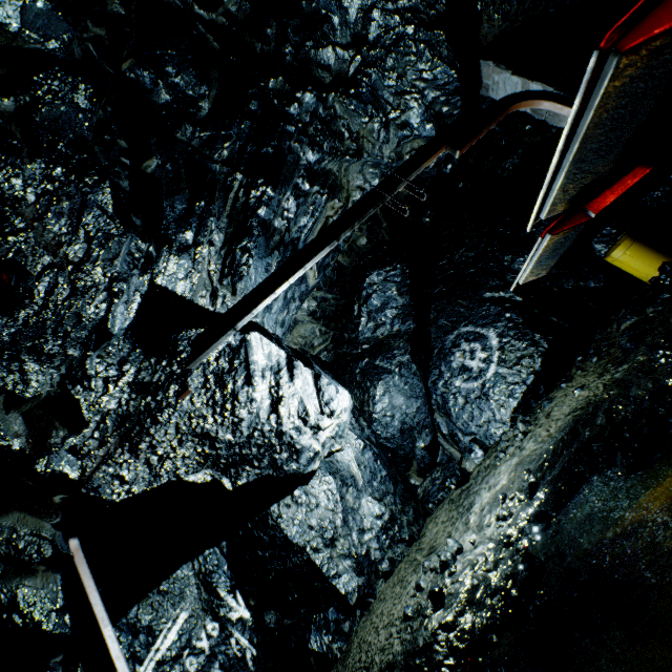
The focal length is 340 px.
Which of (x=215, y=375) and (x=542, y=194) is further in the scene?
(x=215, y=375)

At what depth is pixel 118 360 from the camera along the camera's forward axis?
283 centimetres

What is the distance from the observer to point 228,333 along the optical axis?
359 cm

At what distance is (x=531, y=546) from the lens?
182 inches

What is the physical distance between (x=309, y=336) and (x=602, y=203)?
26.3ft

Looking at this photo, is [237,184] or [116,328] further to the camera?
[237,184]

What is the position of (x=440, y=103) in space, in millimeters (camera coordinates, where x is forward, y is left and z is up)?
(5578, -1734, 3861)

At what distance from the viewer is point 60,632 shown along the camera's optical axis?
2137mm

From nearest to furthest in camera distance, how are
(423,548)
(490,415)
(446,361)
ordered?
1. (423,548)
2. (490,415)
3. (446,361)

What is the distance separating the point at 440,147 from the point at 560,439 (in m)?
5.07

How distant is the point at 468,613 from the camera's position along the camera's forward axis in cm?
427

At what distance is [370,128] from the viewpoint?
587cm

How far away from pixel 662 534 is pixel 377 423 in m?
7.05

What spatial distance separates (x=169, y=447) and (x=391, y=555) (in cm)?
646

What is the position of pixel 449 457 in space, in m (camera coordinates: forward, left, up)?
(9.82, -3.33, -3.54)

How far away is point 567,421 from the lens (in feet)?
20.0

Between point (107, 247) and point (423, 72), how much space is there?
5.16 meters

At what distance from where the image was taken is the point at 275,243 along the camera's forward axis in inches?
224

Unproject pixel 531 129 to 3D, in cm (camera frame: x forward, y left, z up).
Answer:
(799, -466, 491)

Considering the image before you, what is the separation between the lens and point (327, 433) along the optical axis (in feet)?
20.6

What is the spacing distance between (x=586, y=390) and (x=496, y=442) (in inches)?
111

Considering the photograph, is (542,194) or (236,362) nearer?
(542,194)

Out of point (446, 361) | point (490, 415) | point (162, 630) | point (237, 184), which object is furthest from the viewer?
point (446, 361)
